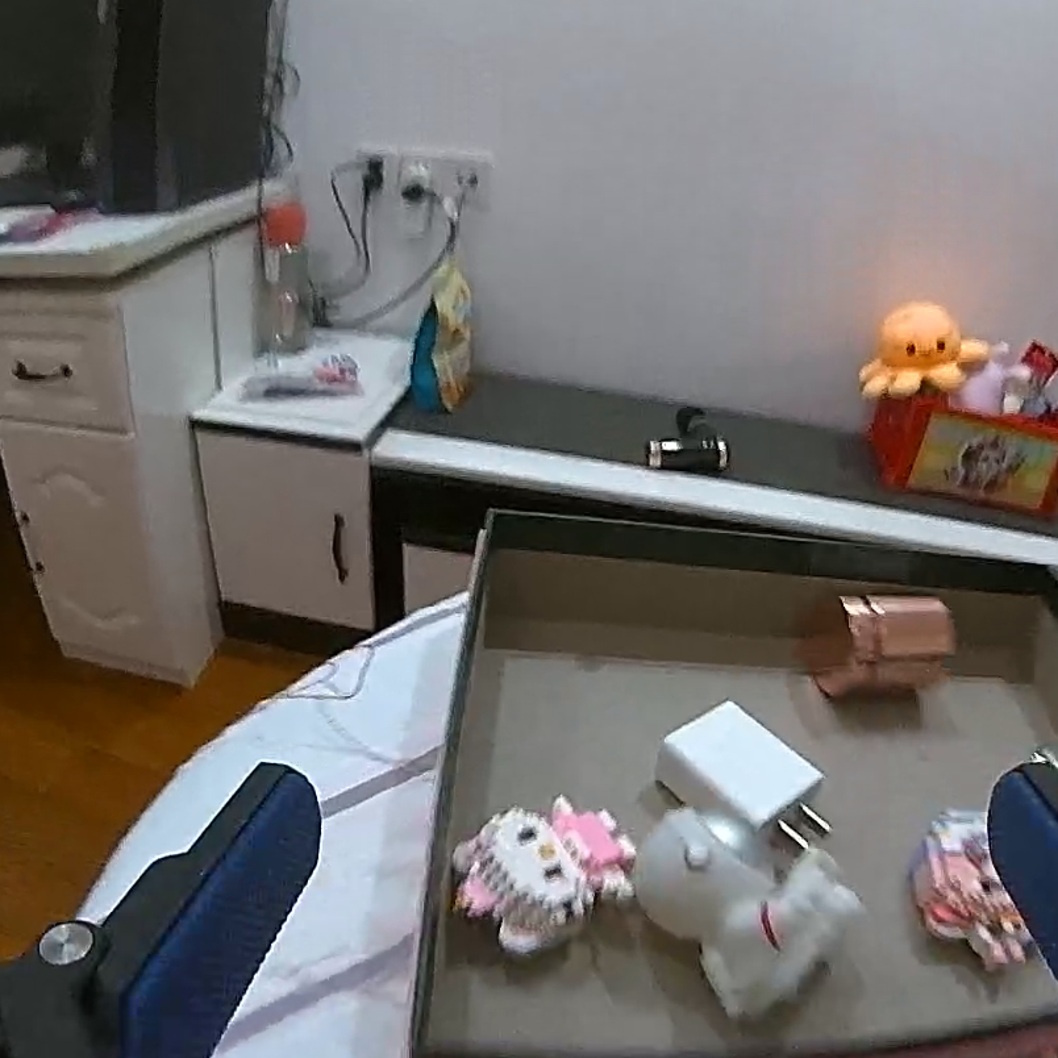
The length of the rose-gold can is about 2.8 in.
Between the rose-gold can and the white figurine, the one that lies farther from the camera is the rose-gold can.
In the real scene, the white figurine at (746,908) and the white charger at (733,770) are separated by 2.9 in, point to point.
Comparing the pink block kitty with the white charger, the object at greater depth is the white charger.
